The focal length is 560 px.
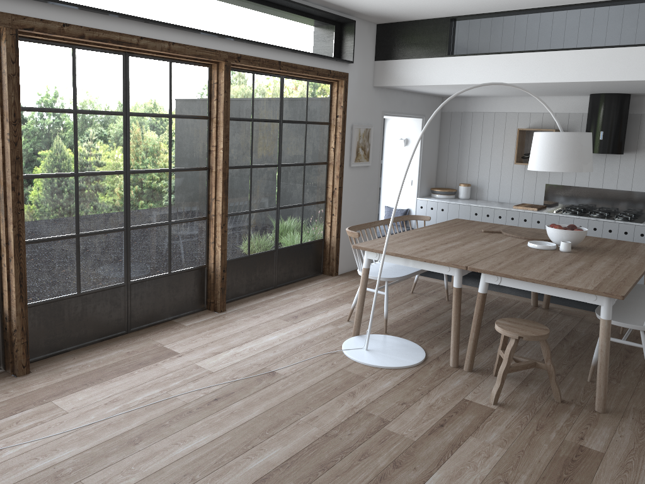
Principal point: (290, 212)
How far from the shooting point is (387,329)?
4677 mm

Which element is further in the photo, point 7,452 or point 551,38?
point 551,38

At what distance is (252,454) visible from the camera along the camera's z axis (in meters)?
2.83

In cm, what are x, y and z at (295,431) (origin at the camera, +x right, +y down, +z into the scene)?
(3, 120, 305)

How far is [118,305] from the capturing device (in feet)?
14.0

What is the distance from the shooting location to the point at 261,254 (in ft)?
18.0

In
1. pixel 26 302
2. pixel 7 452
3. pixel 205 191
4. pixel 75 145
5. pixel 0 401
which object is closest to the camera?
pixel 7 452

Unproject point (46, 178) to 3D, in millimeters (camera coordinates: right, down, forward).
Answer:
(-1626, -223, 3716)

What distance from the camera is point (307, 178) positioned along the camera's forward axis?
594 cm

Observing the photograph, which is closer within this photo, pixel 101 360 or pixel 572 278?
pixel 572 278

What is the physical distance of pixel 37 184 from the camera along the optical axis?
3.67 metres

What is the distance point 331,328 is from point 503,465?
2.01 m

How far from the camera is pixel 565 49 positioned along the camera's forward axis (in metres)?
5.14

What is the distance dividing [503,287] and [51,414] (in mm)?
5200

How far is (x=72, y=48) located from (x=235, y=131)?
5.43 feet

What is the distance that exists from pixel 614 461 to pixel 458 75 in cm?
398

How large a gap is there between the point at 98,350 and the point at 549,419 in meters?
3.03

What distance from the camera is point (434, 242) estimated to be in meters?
4.58

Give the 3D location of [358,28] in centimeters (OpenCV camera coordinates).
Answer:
(73, -200, 607)

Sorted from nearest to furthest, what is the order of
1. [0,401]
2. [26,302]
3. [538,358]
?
[0,401], [26,302], [538,358]

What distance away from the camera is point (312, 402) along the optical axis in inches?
133

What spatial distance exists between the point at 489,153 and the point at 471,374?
442cm

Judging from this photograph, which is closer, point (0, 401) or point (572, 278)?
point (0, 401)
